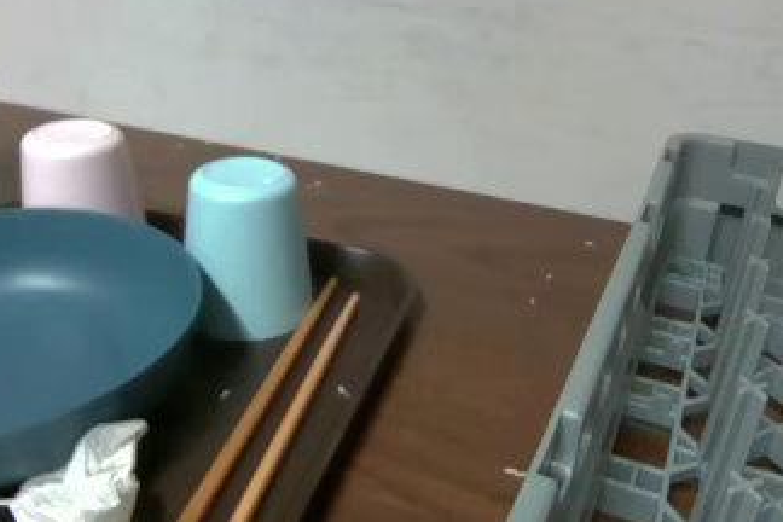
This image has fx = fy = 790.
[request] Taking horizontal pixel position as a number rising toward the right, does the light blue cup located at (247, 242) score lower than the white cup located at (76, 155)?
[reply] no
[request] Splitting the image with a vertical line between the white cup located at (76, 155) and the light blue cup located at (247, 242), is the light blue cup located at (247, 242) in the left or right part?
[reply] right
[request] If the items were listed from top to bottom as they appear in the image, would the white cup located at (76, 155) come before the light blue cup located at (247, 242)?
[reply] yes
